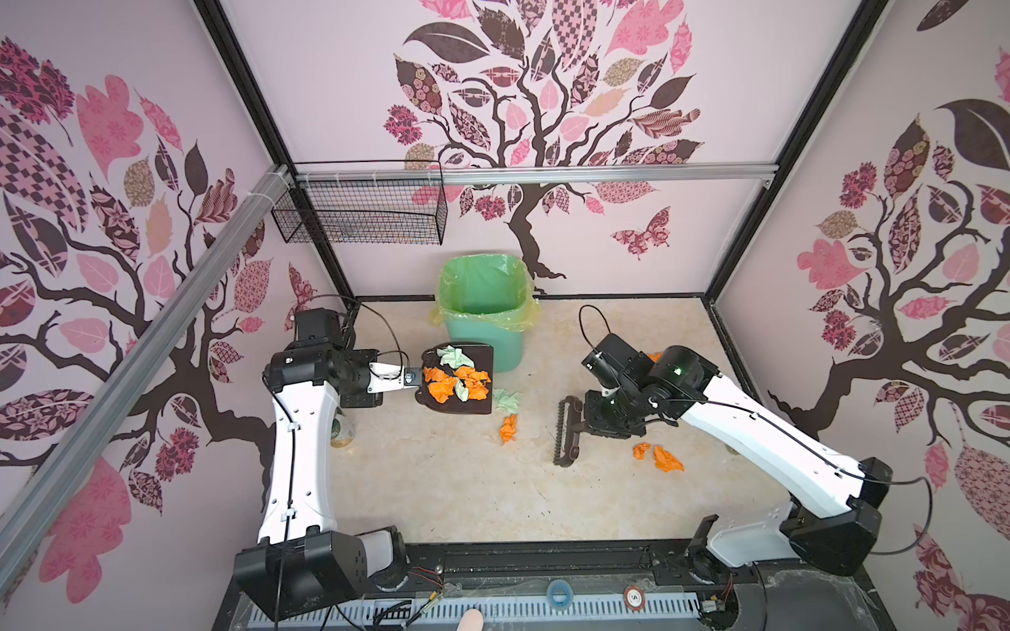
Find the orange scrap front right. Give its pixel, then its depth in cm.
(664, 458), 87.7 cm
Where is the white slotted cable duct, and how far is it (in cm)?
(417, 611), 70.8 cm
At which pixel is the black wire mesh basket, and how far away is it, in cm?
(415, 214), 83.9 cm
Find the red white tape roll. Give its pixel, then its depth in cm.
(634, 598), 72.3 cm
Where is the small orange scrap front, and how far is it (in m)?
(639, 451), 0.898 m
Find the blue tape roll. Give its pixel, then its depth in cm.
(559, 592), 72.7 cm
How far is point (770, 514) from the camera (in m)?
0.538
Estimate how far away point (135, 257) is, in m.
0.568
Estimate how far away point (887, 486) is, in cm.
40.8
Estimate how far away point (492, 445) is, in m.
0.922
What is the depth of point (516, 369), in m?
1.070
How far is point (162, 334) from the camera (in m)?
0.575
